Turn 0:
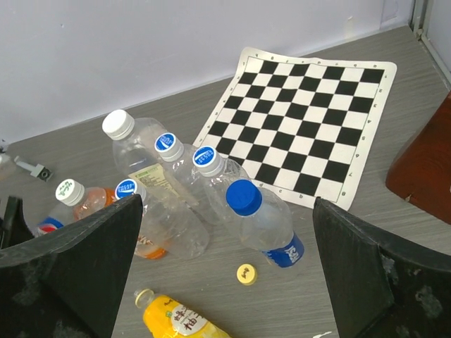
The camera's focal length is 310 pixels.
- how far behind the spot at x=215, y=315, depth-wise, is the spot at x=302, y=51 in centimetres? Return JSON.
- {"result_cm": 23.9}
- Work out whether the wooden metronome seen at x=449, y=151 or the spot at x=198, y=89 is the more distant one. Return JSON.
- {"result": "spot at x=198, y=89"}
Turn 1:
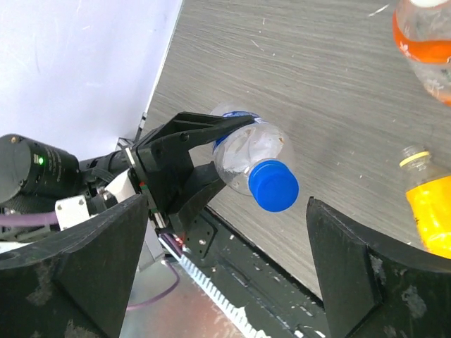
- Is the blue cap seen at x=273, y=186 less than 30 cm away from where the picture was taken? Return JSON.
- {"result": true}
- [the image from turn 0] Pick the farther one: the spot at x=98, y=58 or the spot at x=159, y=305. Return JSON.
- {"result": "spot at x=98, y=58"}
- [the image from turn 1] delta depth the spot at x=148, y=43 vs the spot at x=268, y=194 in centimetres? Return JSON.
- {"result_cm": 54.1}
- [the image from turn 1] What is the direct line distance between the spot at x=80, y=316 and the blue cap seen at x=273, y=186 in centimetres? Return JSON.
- {"result_cm": 13.2}
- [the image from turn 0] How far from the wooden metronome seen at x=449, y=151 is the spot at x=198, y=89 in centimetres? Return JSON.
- {"result_cm": 54.3}
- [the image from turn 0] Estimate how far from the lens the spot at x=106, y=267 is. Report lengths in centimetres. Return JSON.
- {"result_cm": 11.2}
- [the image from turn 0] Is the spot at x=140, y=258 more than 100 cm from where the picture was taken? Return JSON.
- {"result": false}
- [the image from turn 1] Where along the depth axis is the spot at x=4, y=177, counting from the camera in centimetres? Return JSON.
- {"result_cm": 23.6}
